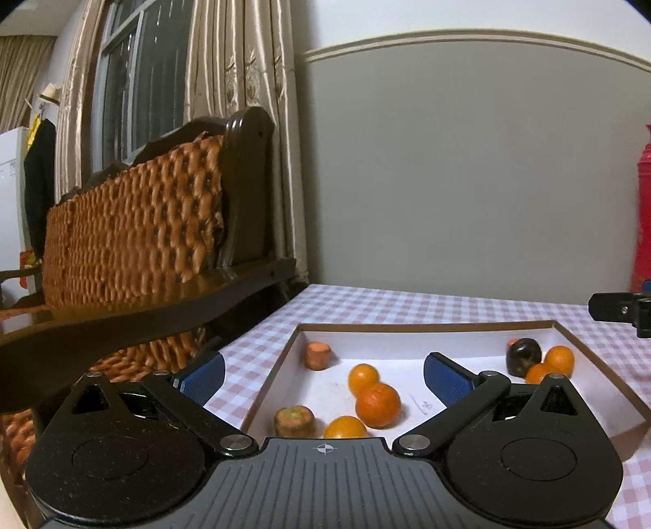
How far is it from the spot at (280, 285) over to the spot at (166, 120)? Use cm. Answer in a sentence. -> The Euclidean distance from the spot at (280, 285) to the spot at (166, 120) measures 101.1 centimeters.
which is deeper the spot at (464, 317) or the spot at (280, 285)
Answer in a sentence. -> Between the spot at (464, 317) and the spot at (280, 285), the object deeper in the scene is the spot at (280, 285).
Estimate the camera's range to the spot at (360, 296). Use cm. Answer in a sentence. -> By my estimate, the spot at (360, 296) is 58.7 centimeters from the camera.
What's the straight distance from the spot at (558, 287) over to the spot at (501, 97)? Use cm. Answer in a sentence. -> Between the spot at (558, 287) and the spot at (501, 97), the distance is 40.1 centimeters.
